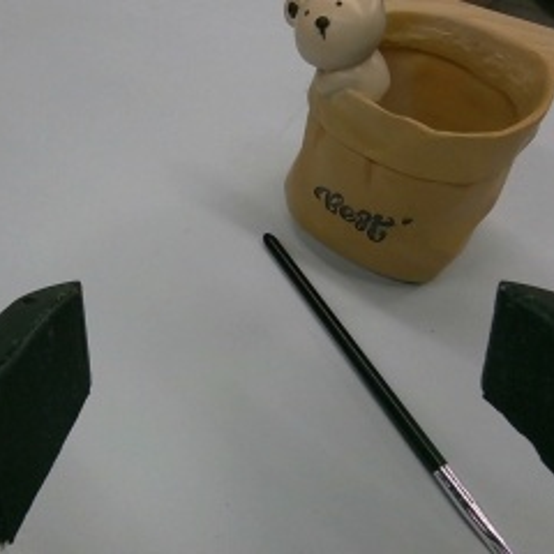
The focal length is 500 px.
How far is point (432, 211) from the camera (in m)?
0.170
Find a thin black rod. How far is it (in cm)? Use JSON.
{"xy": [428, 453], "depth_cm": 16.4}
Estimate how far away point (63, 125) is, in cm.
27.6
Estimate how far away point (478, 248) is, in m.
0.218
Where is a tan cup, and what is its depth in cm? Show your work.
Position in the image: (402, 160)
Edges: (337, 94), (499, 189)
Apparent size = sqrt((499 - 337)**2 + (189 - 94)**2) = 188 px
Physical size ~ 6.3 cm
Distance from the camera = focal length * physical size / apparent size = 500 * 6.3 / 188 = 16.8 cm
